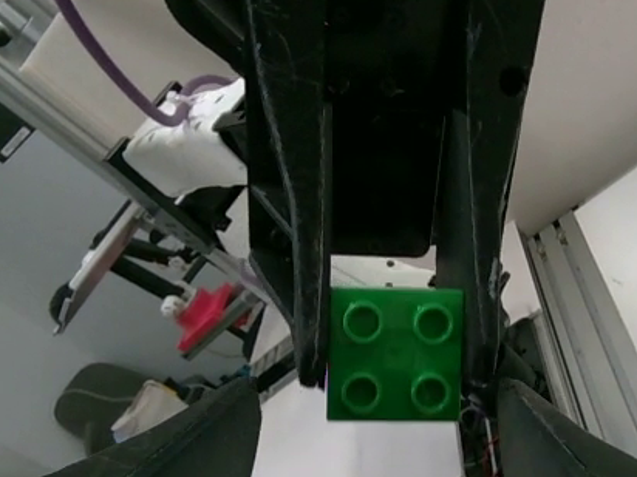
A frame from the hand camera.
**Question:** What's the actual width across the small green brick at <395, 338>? Measure in centimetres.
**Answer:** 3.0 cm

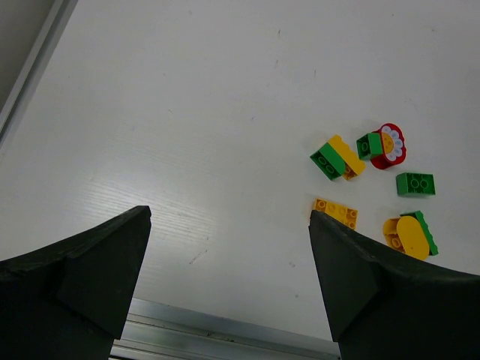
**Question:** What's the actual width across the green brick at <369, 149>? Measure in centimetres.
**Answer:** 3.6 cm

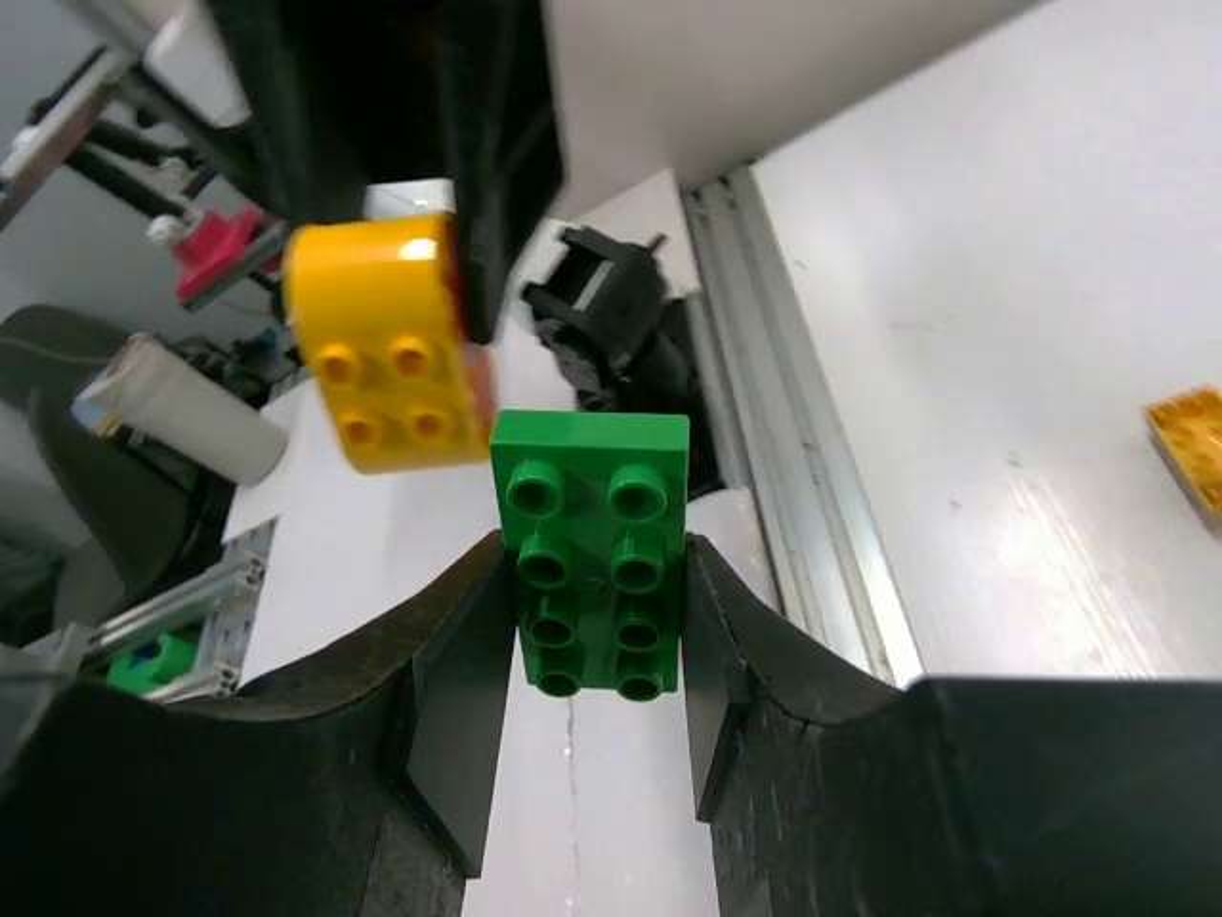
**Question:** What's the actual width across the large yellow lego at <371, 287>? Measure in centimetres.
**Answer:** 3.3 cm

